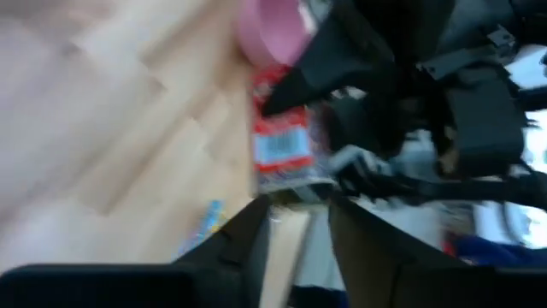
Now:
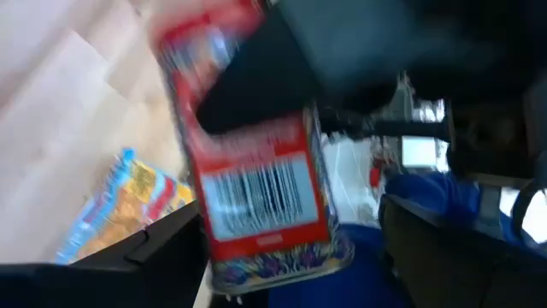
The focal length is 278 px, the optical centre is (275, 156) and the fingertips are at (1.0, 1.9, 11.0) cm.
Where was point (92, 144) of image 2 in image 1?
[192, 195]
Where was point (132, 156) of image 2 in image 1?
[218, 207]
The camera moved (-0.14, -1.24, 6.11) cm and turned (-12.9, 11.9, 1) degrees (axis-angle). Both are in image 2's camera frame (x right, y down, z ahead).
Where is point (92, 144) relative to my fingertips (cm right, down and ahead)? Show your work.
In image 1: (192, 195)
Lens distortion: small
Corrected for the turn = (192, 195) rotated by (12.9, -11.9, -1) degrees = (125, 135)
Parallax in x = 125 - 92 = 33 px
Pixels from centre = 125 - 275 = -150 px
Depth = (focal length * move right - pixels from centre * move ahead) / parallax = (278 * (-0.14) - (-150) * 6.11) / 33 = (-38.92 - (-916.5)) / 33 = 877.58 / 33 = 26.6 cm
Right of the camera ≈ -17.8 cm
Down from the camera ≈ -1.2 cm
Offset = (right, down, depth) - fingertips = (-17.8, -1.2, 26.6) - (1.0, 1.9, 11.0) = (-18.8, -3.1, 15.6) cm
Between the fingers? no
